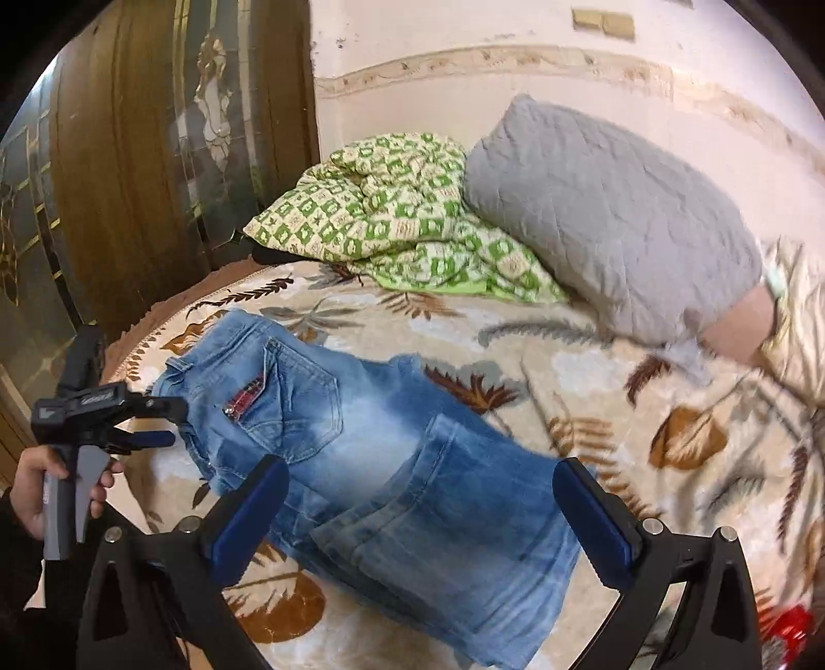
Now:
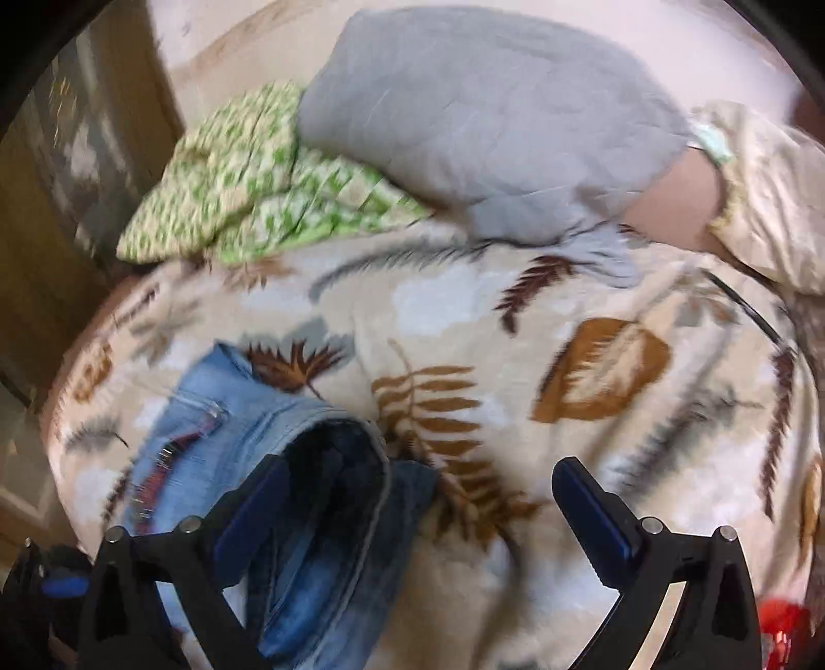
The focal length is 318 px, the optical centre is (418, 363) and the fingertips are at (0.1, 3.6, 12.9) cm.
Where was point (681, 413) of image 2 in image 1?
[731, 476]
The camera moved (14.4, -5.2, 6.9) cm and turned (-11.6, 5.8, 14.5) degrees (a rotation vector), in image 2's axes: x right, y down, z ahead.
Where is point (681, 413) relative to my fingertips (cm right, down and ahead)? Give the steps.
Same point in image 1: (731, 476)
Lens distortion: large, but it has little effect on this depth
Corrected for the turn = (731, 476) rotated by (11.6, -5.8, -14.5) degrees = (675, 334)
Parallax in y = 334 - 413 = -79 px
Pixels from centre = 334 - 363 = -29 px
Depth = (focal length · move down - pixels from centre · move ahead) / parallax = (318 · (-5.2) - (-29) · 6.9) / (-79) = (-1653.6 - (-200.1)) / (-79) = -1453.5 / (-79) = 18.4 cm
Right of the camera ≈ 20.7 cm
Down from the camera ≈ 4.0 cm
From the fingertips = (right, down, depth) - fingertips = (20.7, 4.0, 18.4) - (0.1, 3.6, 12.9) = (20.6, 0.4, 5.5) cm
Between the fingers? no
